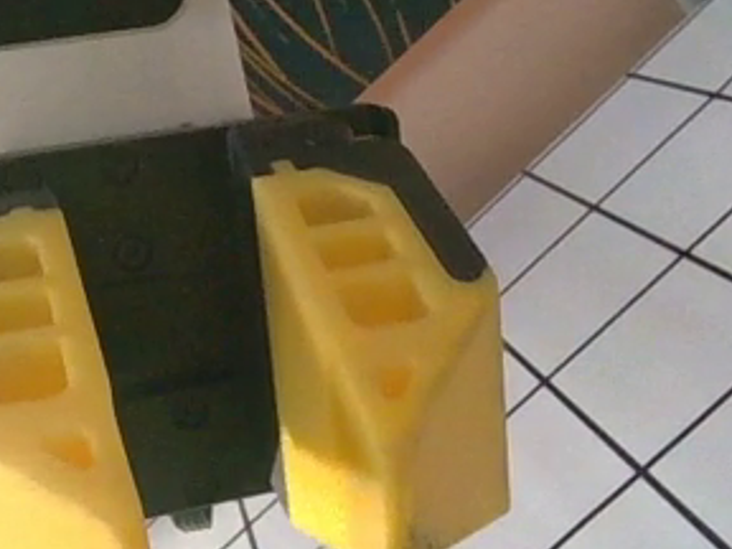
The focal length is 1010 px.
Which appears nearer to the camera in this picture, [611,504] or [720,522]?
[720,522]

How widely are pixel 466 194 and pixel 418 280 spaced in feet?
2.219

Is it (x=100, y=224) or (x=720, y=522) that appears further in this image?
(x=720, y=522)

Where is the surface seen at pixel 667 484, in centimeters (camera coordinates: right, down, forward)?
(13.0, 9.2, 45.4)

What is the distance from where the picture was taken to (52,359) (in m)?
0.117

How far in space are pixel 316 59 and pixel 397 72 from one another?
2.46 inches

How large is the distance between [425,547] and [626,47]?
0.740 metres

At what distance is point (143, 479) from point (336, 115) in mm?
72

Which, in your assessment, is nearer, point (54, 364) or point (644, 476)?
point (54, 364)

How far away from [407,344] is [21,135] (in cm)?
8.1

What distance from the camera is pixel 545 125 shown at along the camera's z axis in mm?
797

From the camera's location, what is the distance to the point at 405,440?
109 millimetres

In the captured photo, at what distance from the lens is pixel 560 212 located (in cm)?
67.2

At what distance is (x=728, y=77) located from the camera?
2.145 ft

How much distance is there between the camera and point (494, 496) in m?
0.127

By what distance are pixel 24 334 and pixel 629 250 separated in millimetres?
511

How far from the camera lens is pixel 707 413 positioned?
47.1 cm

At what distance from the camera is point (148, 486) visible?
0.175 metres

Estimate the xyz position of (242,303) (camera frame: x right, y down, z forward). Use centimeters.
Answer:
(-2.2, 0.5, 17.4)

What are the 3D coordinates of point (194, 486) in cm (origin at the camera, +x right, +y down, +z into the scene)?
(-3.1, 3.8, 17.8)

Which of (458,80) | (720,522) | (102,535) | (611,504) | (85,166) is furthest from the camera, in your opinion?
(458,80)

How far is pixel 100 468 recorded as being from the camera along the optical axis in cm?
10.2

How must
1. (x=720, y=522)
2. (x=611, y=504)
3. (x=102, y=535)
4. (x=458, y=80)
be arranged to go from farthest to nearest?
(x=458, y=80) → (x=611, y=504) → (x=720, y=522) → (x=102, y=535)
